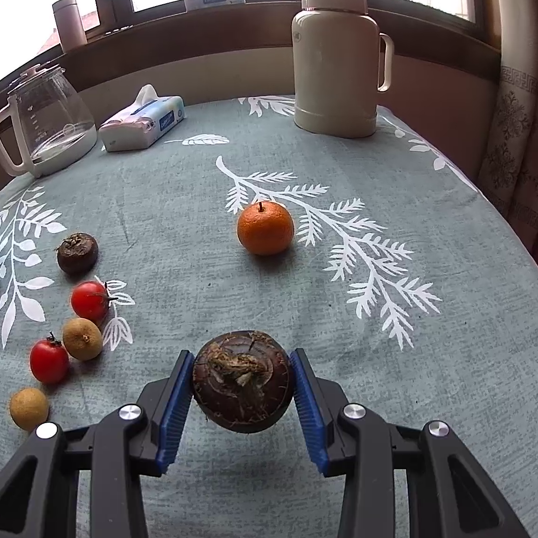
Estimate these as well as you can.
open gripper how much for the orange located at 264,224?
3.9 cm
Say which is nearer to the lens: the dark brown fruit located at 243,383 or the orange located at 264,224.
The dark brown fruit
How far does the dark brown fruit located at 243,383 sit from the orange located at 264,224?
11.7 cm
Checking: how far is the small tan fruit located at 81,337 from my camera right now?
15.6 cm
